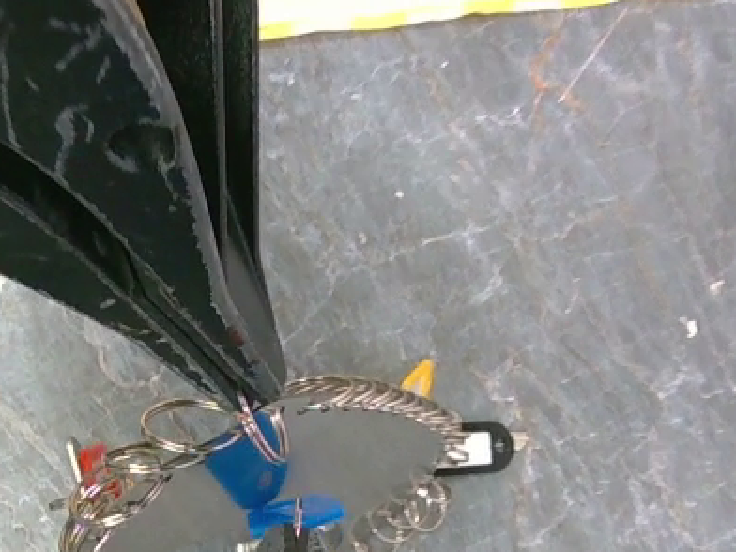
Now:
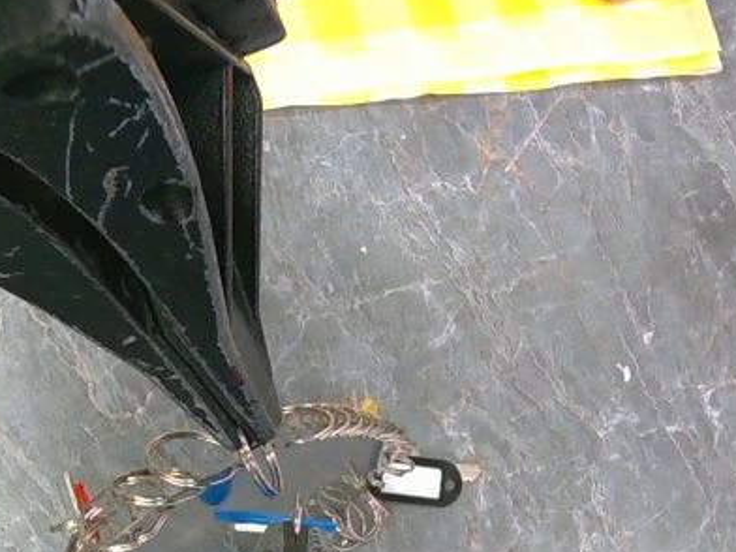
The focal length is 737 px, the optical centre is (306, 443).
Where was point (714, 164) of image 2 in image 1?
out of view
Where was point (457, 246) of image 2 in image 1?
[504, 189]
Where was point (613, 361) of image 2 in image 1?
[676, 315]
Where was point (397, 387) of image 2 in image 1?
[436, 348]
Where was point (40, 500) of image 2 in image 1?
[49, 477]
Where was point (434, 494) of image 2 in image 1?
[483, 459]
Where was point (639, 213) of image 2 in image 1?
[710, 146]
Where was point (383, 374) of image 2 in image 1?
[421, 334]
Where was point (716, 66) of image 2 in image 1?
out of view
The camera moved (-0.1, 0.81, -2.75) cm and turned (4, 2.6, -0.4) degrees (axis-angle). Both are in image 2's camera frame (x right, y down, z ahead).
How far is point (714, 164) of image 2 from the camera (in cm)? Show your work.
Same point in image 1: out of view, so can't triangulate
Depth ≈ 41.3 cm
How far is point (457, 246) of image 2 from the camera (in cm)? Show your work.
Same point in image 1: (504, 189)
Lens distortion: small
Corrected for the turn = (504, 189) rotated by (-4, -2.6, 0.4) degrees = (466, 249)
Disparity in x = 466 - 457 = 9 px, too small to triangulate
Depth ≈ 36.1 cm
